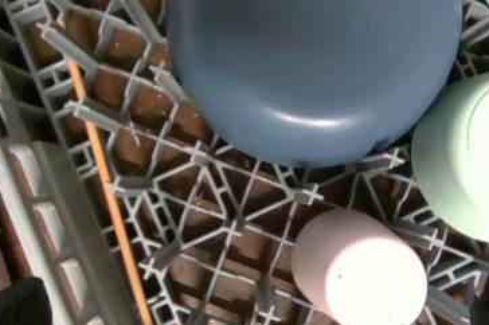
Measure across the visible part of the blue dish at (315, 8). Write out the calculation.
Actual span ~ 17.7 cm
Opposite edges: (169, 40), (457, 40)
Span in the image = 457 - 169 = 288 px
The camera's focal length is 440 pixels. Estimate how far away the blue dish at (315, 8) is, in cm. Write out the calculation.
Depth = focal length * actual span / span in the image = 440 * 17.7 / 288 = 27.0 cm
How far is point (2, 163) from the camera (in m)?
0.250
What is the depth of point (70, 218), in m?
0.296
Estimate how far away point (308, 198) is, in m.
0.321
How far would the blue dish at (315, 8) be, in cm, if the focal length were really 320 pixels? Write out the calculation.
Depth = focal length * actual span / span in the image = 320 * 17.7 / 288 = 19.7 cm
